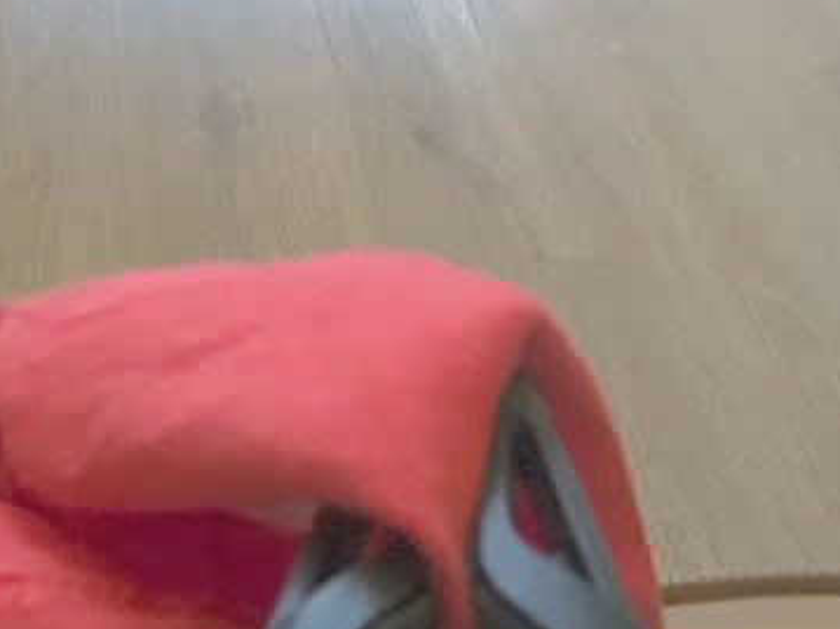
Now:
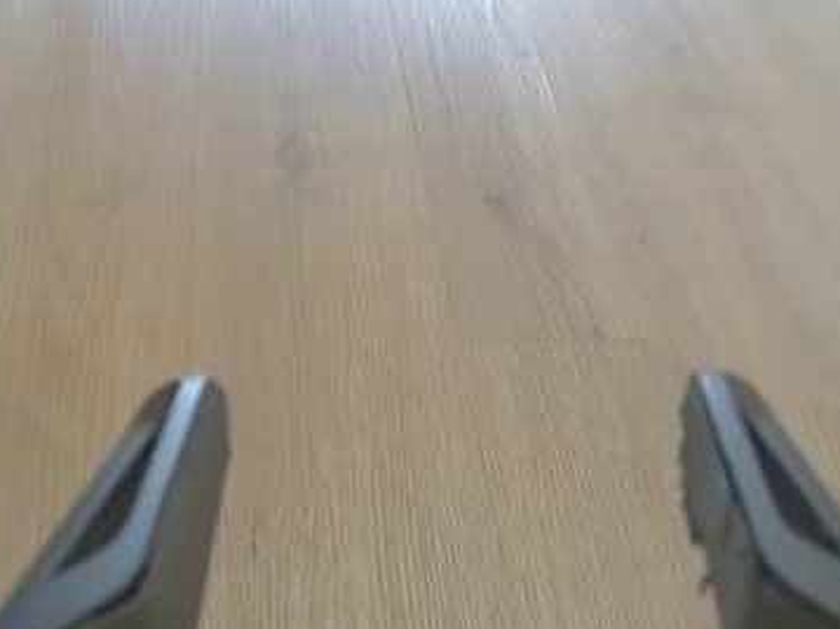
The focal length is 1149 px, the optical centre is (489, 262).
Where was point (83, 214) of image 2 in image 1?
[14, 199]
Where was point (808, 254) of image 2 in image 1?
[741, 153]
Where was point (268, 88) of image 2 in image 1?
[186, 49]
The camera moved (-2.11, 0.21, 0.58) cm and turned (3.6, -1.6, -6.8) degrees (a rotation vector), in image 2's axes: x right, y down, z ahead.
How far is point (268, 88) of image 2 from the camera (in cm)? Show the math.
Same point in image 1: (186, 49)
Lens distortion: small
With the camera's turn undone = (186, 49) rotated by (-3.6, 1.6, 6.8) degrees = (246, 92)
Parallax in x = 246 − 268 = -22 px
Pixels from centre = 246 − 489 = -243 px
Depth = (focal length × move right − pixels from centre × move ahead) ÷ parallax = (1149 × (-2.11) − (-243) × 0.58) ÷ (-22) = (-2424.39 − (-140.94)) ÷ (-22) = -2283.45 ÷ (-22) = 103.8 cm
